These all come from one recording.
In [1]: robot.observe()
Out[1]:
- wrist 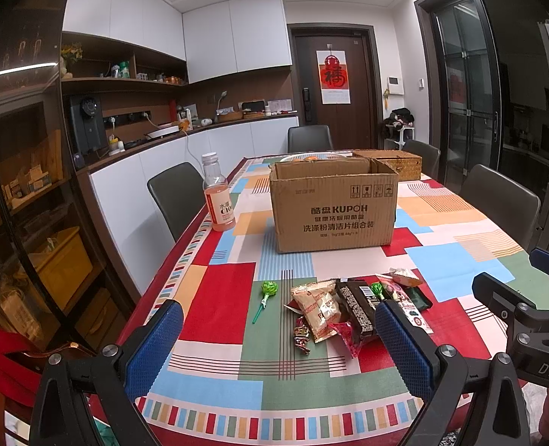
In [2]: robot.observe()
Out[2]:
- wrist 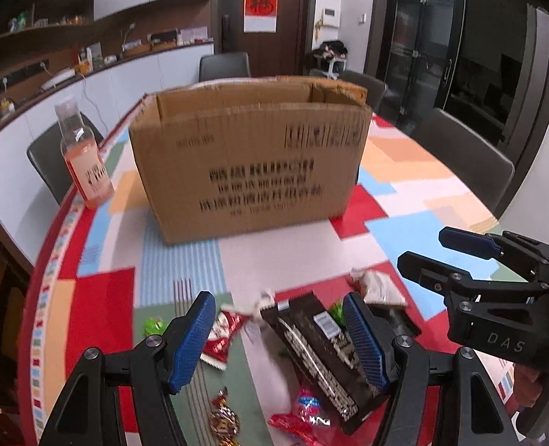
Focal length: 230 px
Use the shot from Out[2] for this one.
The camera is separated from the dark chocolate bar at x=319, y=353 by fifteen centimetres.
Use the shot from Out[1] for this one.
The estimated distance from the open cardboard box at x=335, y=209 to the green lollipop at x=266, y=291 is eighteen centimetres.
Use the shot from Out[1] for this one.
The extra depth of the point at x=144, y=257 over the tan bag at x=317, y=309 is eighty centimetres.
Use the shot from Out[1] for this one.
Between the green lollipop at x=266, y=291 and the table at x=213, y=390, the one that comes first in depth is the table.
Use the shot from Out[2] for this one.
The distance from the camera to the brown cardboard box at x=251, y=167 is twenty-one centimetres.
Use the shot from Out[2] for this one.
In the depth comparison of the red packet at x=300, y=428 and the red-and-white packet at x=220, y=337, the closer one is the red packet.
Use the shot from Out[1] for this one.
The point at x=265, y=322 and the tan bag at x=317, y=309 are eight centimetres apart.
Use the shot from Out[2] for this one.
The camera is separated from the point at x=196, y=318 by nine centimetres.
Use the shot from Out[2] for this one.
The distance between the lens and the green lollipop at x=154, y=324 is seventeen centimetres.
